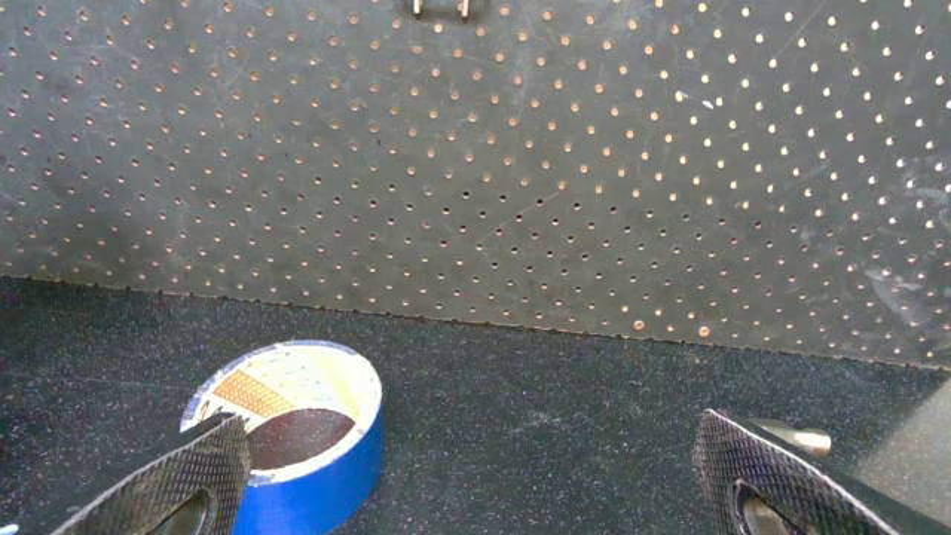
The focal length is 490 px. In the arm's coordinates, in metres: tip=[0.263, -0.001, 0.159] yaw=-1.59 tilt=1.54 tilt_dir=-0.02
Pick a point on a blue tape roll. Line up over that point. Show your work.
Blue tape roll: at (302, 503)
Going straight down, the gripper lands: below the image
Error right in the image ≈ -0.063 m
Error up in the image ≈ 0.059 m
Image right, in the arm's axes = (cos(yaw), sin(yaw)) = (cos(-1.59), sin(-1.59)) = (-0.019, -1.000)
Image up, in the arm's axes = (-sin(yaw), cos(yaw)) = (1.000, -0.019)
Move = error right × image right + error up × image up = -0.063 × (-0.019, -1.000) + 0.059 × (1.000, -0.019) = (0.060, 0.062) m
Target = tip + move = (0.263, -0.001) + (0.060, 0.062) = (0.323, 0.061) m
Distance to move = √(0.060² + 0.062²) = 0.086 m
Lined up to begin with (within 0.02 m)? 0.086 ≥ 0.02, so no
